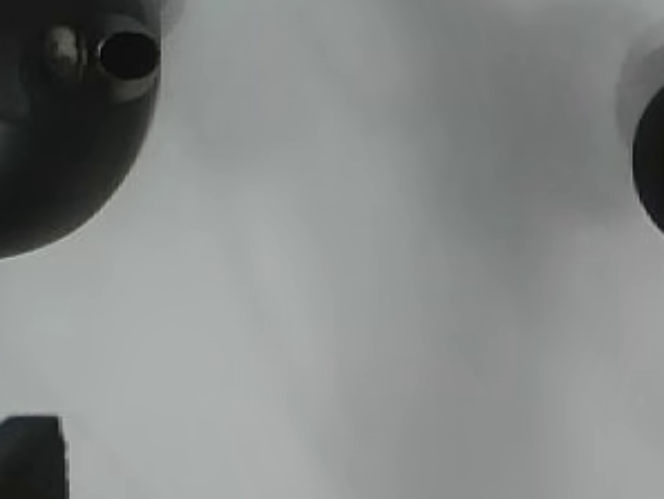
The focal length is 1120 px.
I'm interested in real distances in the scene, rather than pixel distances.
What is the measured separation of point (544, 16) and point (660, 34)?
3.4 cm

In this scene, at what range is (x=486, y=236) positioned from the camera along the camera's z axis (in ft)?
1.105

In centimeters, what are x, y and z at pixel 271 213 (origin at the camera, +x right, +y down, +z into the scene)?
(-2.0, -1.2, 37.4)

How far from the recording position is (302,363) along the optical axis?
37.7 cm

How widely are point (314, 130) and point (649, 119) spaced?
117mm

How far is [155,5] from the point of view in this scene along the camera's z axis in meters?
0.386

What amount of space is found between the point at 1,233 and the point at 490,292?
0.493 ft

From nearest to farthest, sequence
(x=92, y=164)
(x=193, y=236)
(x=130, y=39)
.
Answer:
1. (x=130, y=39)
2. (x=92, y=164)
3. (x=193, y=236)

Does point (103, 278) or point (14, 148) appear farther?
point (103, 278)

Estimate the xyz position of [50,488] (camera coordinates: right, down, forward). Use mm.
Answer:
(-28, 24, 115)

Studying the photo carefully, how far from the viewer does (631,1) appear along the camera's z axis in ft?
0.999

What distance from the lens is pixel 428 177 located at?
13.53 inches

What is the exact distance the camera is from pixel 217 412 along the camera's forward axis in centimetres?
39.8

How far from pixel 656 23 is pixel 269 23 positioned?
0.414 feet

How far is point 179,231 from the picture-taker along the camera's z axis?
1.295ft

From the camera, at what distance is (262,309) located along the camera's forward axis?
38.2 centimetres

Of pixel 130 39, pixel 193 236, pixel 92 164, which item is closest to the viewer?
pixel 130 39

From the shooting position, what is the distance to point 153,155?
39.6 centimetres

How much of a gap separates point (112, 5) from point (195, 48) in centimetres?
5.5

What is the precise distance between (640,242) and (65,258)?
0.216 m

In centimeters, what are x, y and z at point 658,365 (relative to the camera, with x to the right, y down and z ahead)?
(9.2, 3.3, 31.6)

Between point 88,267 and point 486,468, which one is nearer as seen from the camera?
point 486,468

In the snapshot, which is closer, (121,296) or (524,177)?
(524,177)
